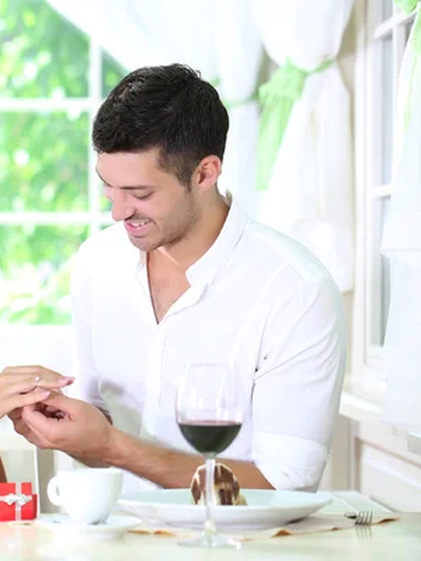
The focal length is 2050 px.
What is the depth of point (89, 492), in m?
2.528
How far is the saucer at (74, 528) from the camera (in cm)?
251.6
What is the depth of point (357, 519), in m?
2.651
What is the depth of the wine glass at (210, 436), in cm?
243.6
